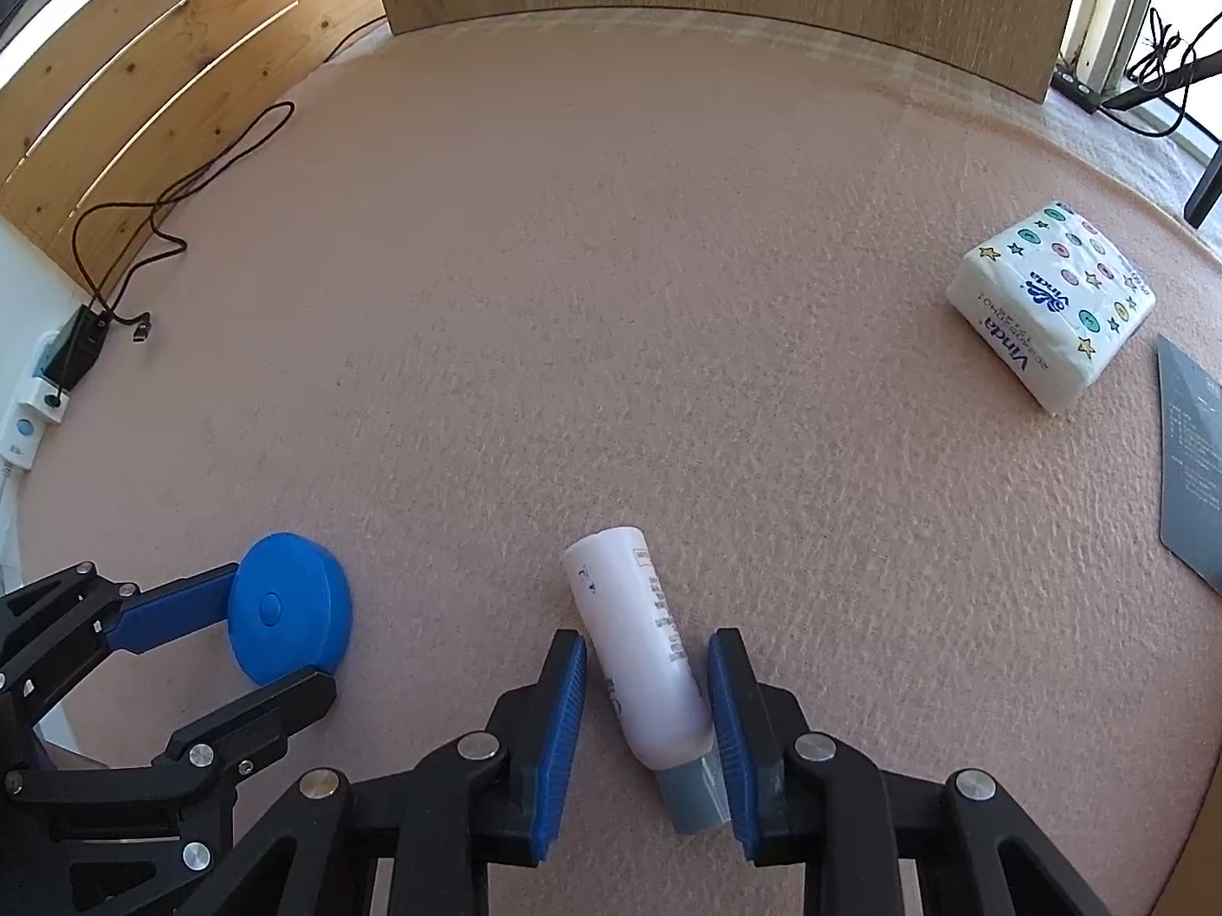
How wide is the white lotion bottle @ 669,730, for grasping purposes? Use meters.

about 0.019 meters

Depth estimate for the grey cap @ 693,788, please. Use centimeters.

about 11.1 centimeters

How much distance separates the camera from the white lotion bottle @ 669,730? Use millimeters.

about 110 millimeters

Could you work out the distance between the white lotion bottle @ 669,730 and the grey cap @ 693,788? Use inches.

about 0.7 inches

